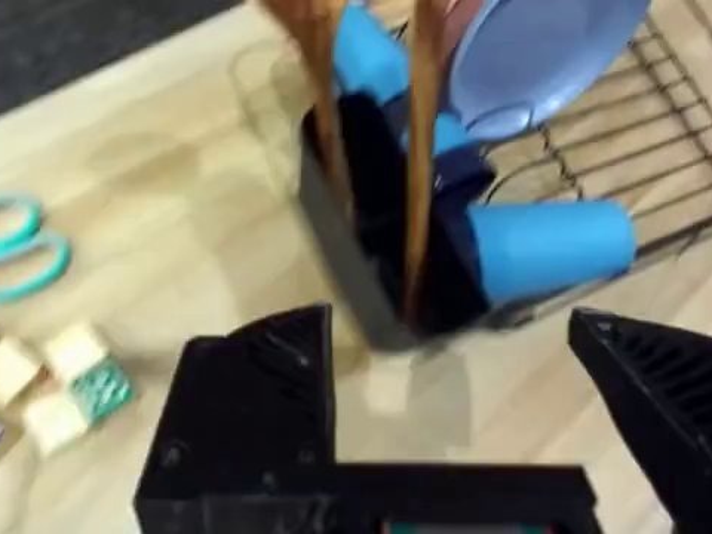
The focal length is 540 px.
(1) From where this photo was taken, how far away is the rack @ x=634, y=134 in metres? If something is missing from the image, reply 'none'.
Solution: 0.529 metres
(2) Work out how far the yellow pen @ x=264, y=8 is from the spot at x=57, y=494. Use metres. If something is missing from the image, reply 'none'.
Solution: none
(3) Which of the blue cup @ x=552, y=244 and the spot at x=76, y=132 is the camera farther from? If something is missing from the image, reply 'none'.
Solution: The spot at x=76, y=132
(4) Is the spot at x=551, y=116 farther from the camera than the spot at x=146, y=63, or is it the other way around?
Solution: The spot at x=551, y=116
(5) The spot at x=564, y=73 — depth in metres?
Solution: 0.466 metres
(6) At which pixel can you see the worktop, and how far away, in metres? If something is missing from the image, reply 'none'.
Solution: x=159, y=193, 0.408 metres
